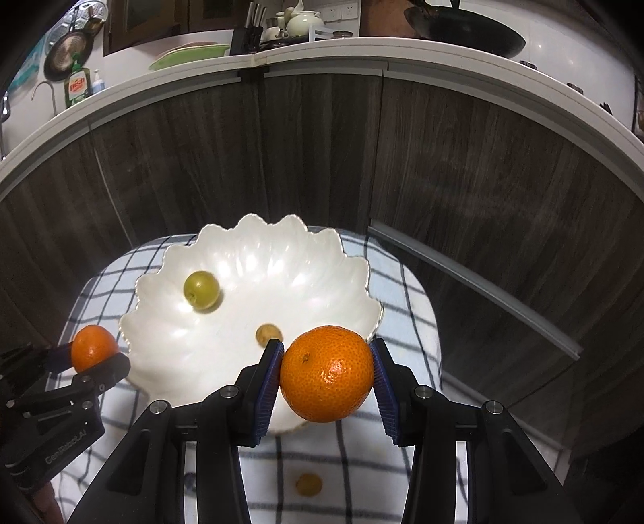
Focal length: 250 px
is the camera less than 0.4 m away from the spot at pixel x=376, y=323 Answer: Yes
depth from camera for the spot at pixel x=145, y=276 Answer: 0.25 m
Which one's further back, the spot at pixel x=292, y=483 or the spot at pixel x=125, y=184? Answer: The spot at pixel x=125, y=184
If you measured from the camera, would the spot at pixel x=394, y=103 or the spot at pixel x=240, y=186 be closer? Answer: The spot at pixel x=394, y=103
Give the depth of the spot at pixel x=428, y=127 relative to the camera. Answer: 0.33 m
